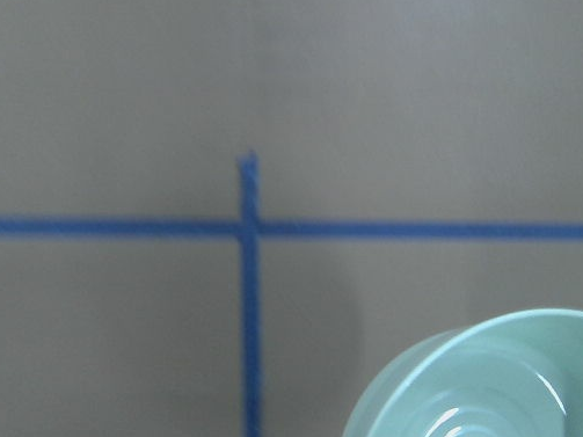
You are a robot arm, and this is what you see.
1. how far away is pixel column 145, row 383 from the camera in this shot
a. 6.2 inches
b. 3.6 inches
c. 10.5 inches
c
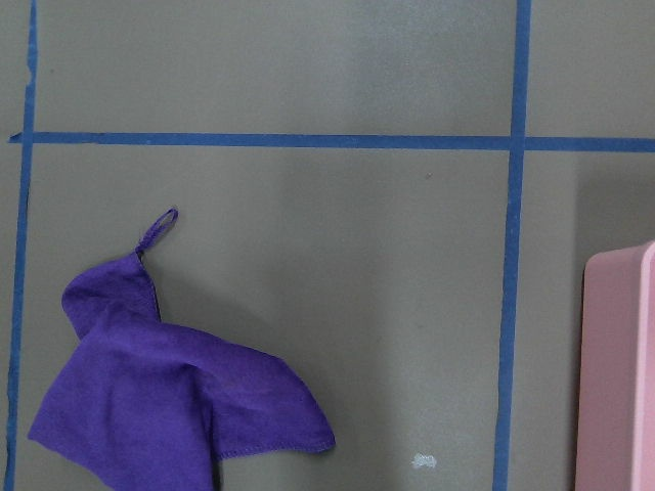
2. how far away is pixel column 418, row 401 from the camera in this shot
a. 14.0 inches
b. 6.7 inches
a
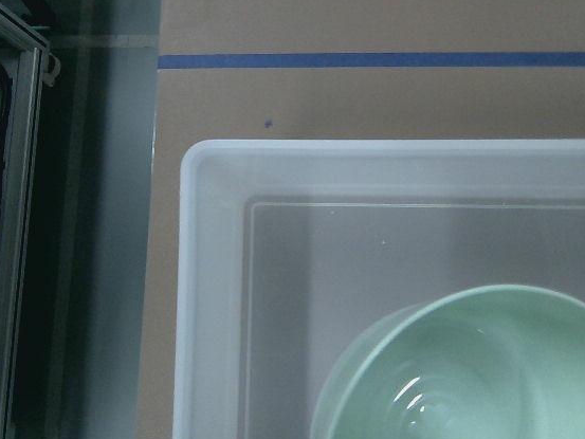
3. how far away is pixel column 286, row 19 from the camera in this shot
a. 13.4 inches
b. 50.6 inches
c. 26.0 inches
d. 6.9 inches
a
